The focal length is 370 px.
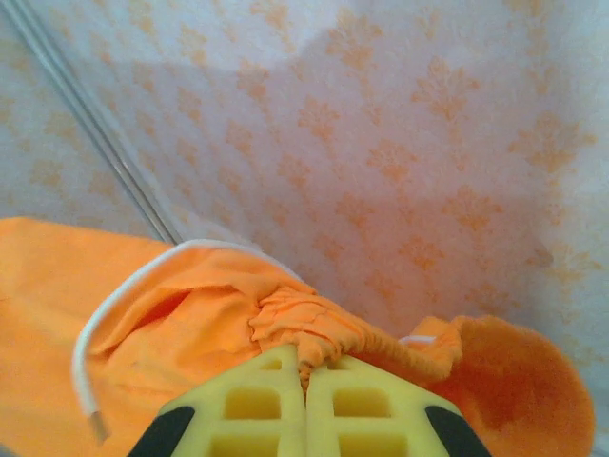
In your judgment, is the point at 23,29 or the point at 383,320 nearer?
the point at 383,320

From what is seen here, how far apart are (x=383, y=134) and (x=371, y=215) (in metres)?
0.11

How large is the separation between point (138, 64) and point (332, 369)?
587 millimetres

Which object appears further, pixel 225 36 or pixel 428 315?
pixel 428 315

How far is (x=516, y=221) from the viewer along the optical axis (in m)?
0.34

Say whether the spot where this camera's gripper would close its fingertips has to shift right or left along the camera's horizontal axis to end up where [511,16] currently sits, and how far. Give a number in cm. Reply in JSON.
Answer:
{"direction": "right", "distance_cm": 14.2}

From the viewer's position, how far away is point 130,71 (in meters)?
0.56

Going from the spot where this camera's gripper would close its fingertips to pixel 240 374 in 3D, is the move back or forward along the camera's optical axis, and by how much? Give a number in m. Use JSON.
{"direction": "back", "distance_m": 0.018}

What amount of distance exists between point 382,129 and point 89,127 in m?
0.58

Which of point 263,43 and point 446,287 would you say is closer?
point 263,43

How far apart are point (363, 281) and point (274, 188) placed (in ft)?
0.60

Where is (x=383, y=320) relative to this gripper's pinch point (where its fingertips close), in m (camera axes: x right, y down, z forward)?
(0.113, 0.107, 0.465)

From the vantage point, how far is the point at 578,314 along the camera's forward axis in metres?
0.36

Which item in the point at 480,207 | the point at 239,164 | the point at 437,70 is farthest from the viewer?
the point at 239,164

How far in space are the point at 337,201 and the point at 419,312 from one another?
18.9cm

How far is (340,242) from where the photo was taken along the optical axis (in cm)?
51.2

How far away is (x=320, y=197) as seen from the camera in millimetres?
483

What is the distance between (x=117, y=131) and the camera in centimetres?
69.8

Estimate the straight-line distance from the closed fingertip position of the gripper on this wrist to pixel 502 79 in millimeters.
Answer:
283

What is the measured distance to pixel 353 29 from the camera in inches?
12.90

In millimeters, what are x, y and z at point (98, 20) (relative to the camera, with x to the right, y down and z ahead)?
(-302, -295, 530)

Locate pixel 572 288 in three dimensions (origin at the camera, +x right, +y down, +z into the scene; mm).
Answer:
(251, 60, 350)

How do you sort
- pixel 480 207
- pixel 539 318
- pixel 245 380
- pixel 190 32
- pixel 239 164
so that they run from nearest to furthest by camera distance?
1. pixel 245 380
2. pixel 480 207
3. pixel 539 318
4. pixel 190 32
5. pixel 239 164

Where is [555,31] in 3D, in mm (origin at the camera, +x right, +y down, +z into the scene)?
(167, -131, 249)

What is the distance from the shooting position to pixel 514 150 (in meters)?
0.31

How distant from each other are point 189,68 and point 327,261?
0.33 metres

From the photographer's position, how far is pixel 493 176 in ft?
1.09
